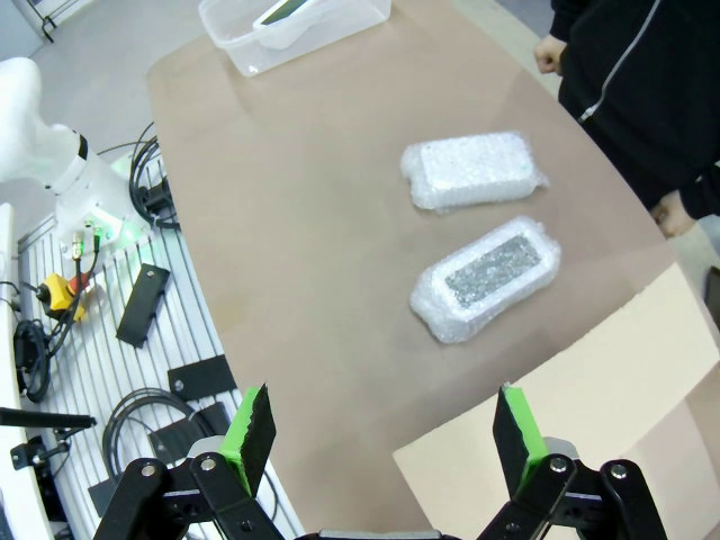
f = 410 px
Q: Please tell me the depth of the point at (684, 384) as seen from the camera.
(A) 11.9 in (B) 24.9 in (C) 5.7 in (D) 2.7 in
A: A
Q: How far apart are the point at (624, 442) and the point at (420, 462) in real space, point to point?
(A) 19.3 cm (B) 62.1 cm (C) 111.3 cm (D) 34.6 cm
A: A
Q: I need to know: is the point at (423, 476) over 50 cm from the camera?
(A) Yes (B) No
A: B
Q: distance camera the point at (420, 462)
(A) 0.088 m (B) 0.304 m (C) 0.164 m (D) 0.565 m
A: B
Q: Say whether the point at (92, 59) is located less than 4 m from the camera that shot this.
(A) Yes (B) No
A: A
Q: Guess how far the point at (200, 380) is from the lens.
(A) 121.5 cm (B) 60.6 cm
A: B
